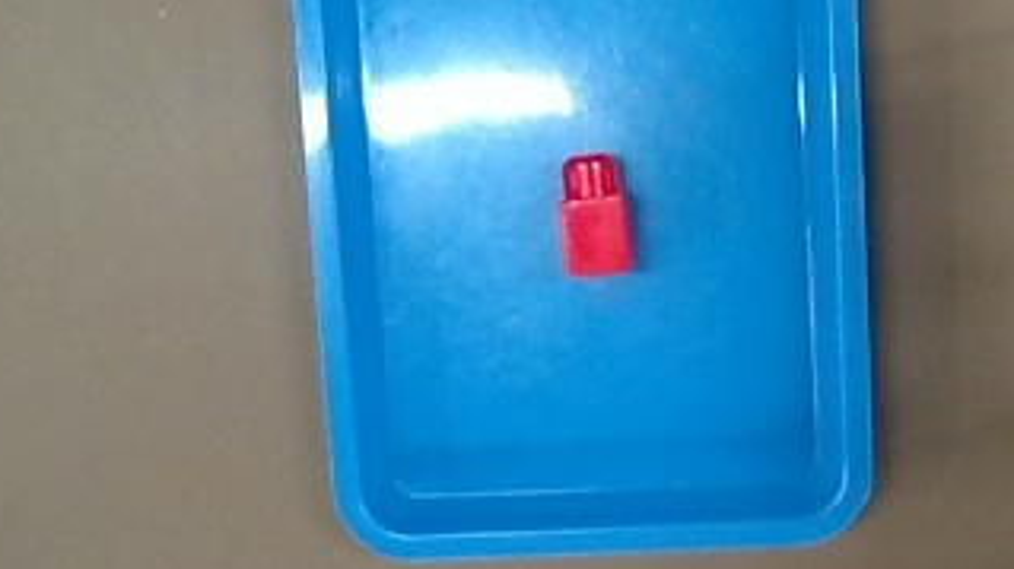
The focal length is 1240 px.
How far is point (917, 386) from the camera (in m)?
0.623
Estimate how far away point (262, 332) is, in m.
0.625
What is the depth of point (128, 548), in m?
0.640
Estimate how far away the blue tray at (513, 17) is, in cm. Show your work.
Physical size ≈ 26.2 cm
Opposite edges: (314, 214), (860, 190)
Size in pixels = √((860 - 314)² + (214 - 190)²) = 547 px
Distance from the camera = focal length · physical size / size in pixels = 1240 · 26.2 / 547 = 59.4 cm
